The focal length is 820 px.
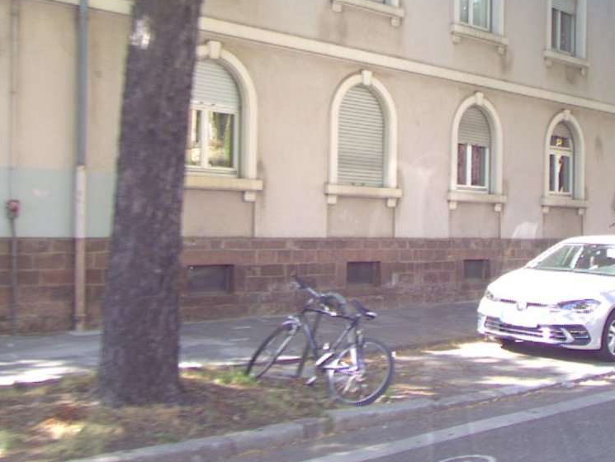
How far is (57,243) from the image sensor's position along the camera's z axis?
10143 mm

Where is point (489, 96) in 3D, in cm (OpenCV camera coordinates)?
(351, -249, 1580)

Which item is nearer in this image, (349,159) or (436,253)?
(349,159)

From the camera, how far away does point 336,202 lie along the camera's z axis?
13282 mm

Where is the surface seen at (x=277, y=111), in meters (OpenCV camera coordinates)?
(-0.45, -1.74, 12.42)

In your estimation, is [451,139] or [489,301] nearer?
[489,301]

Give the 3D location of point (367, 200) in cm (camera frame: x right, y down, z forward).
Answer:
(102, -50, 1377)

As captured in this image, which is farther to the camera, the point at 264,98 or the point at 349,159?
the point at 349,159

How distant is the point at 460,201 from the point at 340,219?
3087 mm

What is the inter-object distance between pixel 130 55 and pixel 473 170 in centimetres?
1094

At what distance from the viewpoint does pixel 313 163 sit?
510 inches

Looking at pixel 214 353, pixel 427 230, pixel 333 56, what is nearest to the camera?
pixel 214 353

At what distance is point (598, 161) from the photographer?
1842 cm

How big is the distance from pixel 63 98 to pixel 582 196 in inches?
468

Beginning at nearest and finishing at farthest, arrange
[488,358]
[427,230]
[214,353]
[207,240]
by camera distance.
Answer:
[214,353], [488,358], [207,240], [427,230]

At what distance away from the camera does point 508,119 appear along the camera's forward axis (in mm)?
16233

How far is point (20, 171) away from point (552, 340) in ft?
21.6

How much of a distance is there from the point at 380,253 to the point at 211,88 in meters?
4.07

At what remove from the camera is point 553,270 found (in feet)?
33.8

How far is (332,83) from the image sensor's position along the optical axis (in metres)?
13.2

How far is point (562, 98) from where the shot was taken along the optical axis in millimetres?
17462

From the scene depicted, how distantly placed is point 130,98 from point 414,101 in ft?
29.9

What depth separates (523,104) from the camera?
54.3ft
